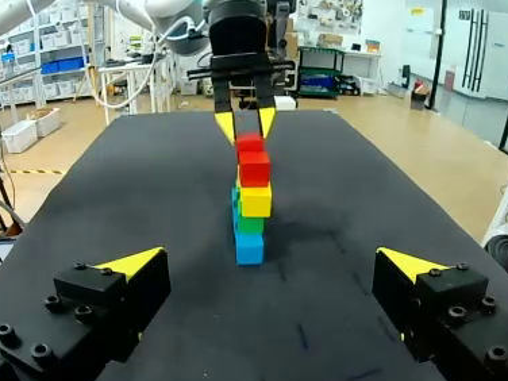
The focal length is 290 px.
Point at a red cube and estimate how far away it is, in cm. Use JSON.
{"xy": [253, 161], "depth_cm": 29.7}
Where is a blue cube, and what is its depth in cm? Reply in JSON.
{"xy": [250, 243], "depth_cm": 30.7}
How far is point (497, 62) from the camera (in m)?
2.775
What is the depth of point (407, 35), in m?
4.612
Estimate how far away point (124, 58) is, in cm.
212.0
